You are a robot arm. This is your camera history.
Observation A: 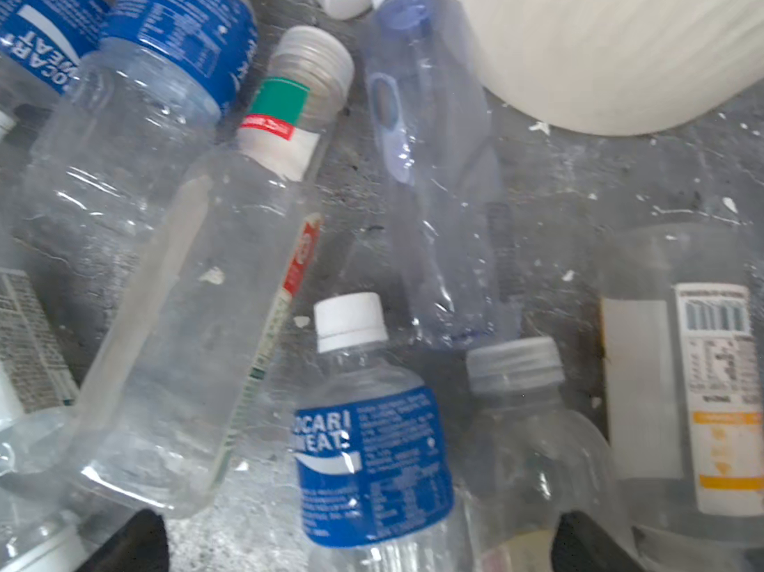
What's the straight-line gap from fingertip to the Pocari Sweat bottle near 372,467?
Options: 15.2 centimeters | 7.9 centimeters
7.9 centimeters
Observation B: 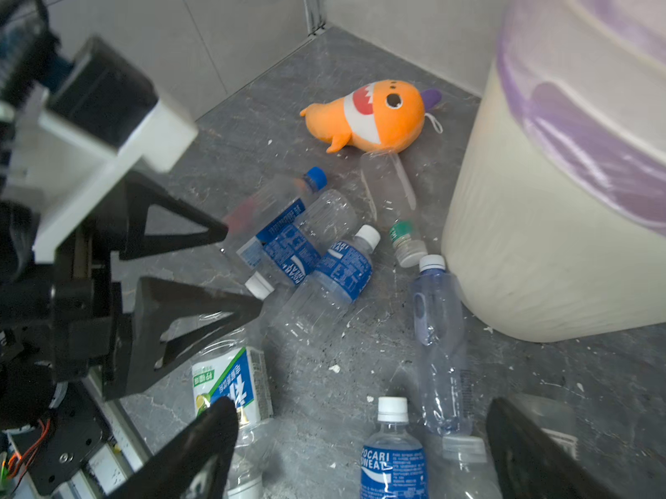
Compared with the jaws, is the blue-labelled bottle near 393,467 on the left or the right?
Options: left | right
right
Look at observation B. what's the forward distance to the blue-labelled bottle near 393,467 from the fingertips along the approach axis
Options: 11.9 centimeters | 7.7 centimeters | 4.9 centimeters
7.7 centimeters
